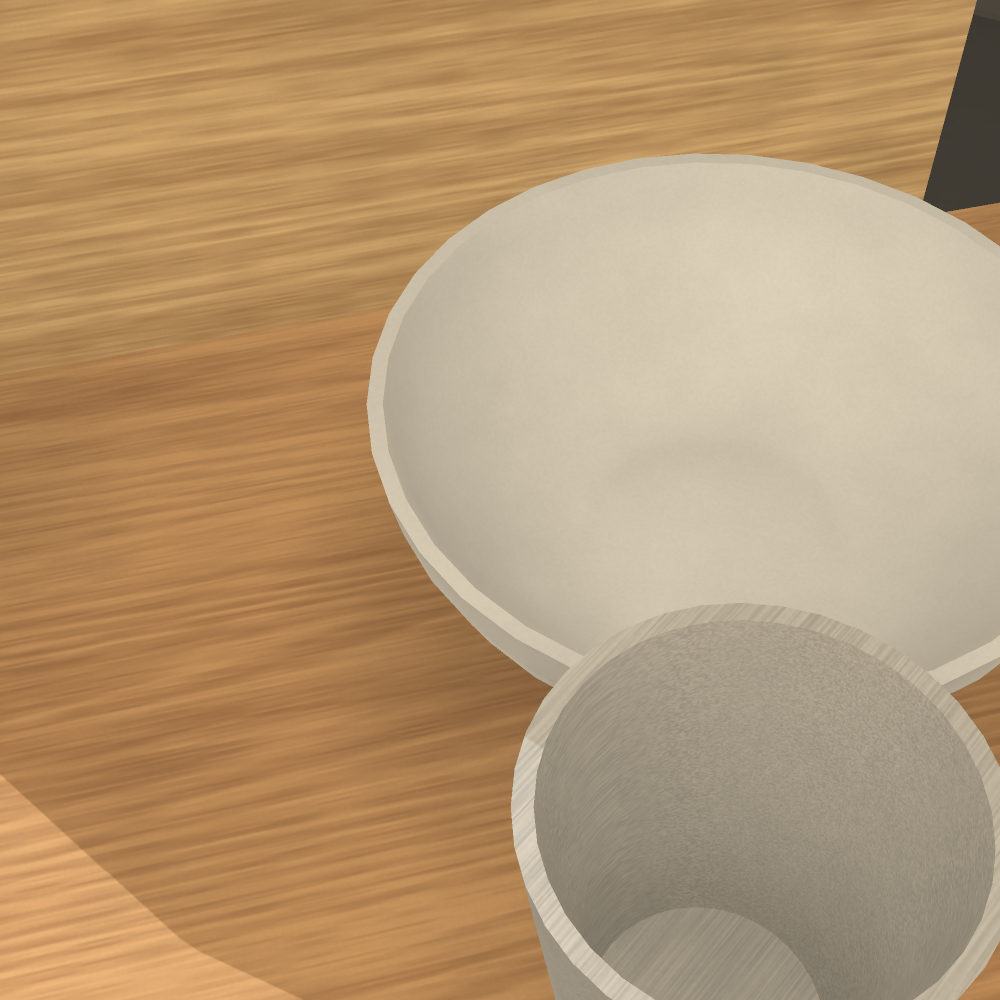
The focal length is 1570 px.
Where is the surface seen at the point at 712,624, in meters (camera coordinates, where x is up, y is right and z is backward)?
(-0.018, 0.030, -0.224)

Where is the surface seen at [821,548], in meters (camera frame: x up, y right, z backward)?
(-0.010, 0.067, -0.326)

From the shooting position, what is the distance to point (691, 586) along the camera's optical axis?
31.9 cm

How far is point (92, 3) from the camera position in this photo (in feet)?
2.107

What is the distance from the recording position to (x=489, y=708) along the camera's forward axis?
306 mm

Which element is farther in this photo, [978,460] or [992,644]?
[978,460]

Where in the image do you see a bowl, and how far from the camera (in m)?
(702, 410), 0.349 m

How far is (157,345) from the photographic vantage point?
31.28 inches

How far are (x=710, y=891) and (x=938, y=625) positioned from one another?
0.071m

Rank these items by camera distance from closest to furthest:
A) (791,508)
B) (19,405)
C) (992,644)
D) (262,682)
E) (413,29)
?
(992,644)
(262,682)
(791,508)
(19,405)
(413,29)

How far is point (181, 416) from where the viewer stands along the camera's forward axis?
1.162 ft

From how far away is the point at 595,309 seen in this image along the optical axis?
1.133ft

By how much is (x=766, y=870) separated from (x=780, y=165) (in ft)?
0.497

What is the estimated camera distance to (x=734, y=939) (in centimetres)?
27.2

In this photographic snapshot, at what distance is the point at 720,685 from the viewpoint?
0.767ft

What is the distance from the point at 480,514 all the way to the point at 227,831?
0.080 m

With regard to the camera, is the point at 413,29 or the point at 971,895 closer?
the point at 971,895

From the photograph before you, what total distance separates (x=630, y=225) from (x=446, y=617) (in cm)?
9.5
